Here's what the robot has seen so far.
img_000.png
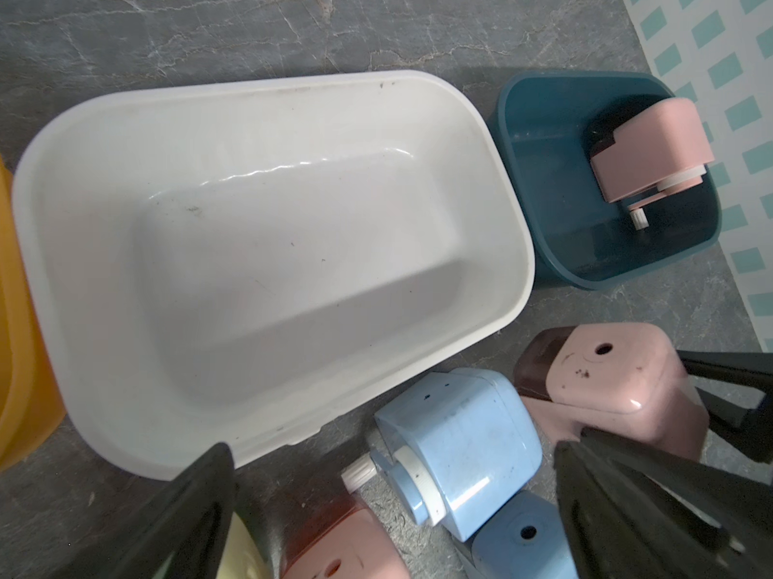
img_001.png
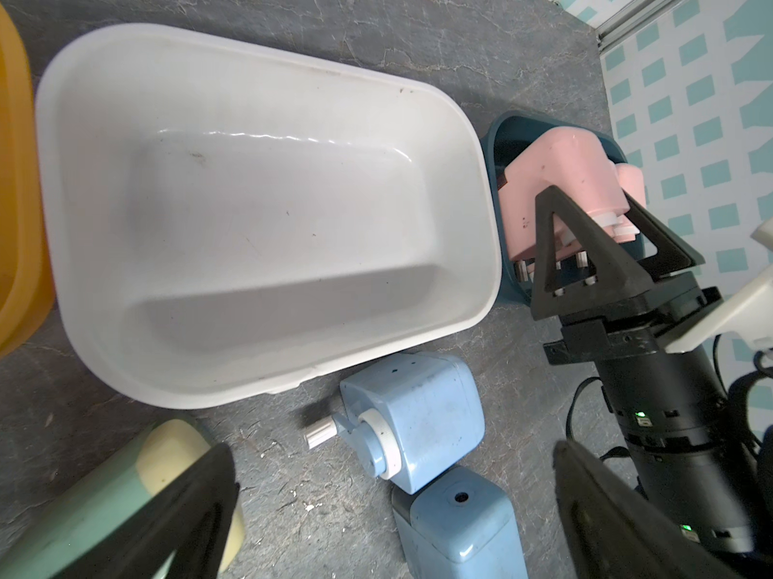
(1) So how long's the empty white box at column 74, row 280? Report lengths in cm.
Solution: 24.6
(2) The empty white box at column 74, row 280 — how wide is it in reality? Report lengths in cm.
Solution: 16.4
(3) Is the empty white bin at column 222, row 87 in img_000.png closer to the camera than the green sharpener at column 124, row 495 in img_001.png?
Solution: No.
